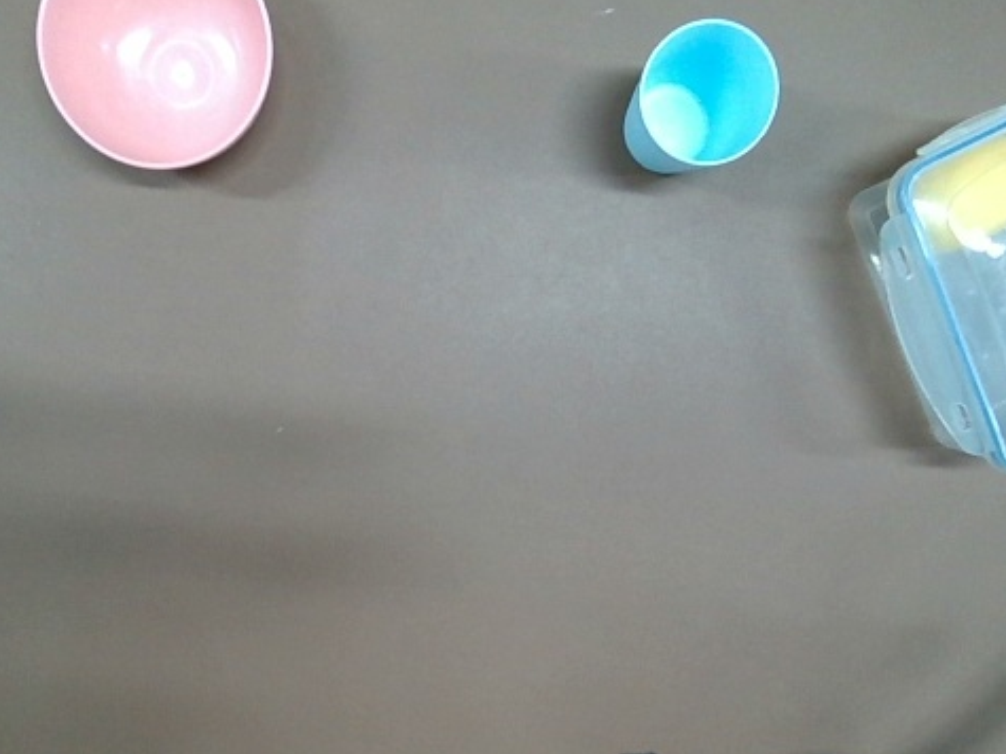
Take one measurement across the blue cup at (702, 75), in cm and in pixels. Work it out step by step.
True span ≈ 8.6 cm
Edge pixels: (702, 20), (702, 166)
Span in the image = 166 − 20 = 146 px
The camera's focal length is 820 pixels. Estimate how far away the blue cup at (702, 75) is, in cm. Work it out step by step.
Distance from the camera = focal length × true span ÷ span in the image = 820 × 8.6 ÷ 146 = 48.3 cm
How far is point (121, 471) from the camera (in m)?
0.559
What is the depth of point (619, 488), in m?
0.565
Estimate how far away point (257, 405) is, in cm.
55.2
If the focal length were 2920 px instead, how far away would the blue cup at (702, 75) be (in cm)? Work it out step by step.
Distance from the camera = focal length × true span ÷ span in the image = 2920 × 8.6 ÷ 146 = 172.0 cm
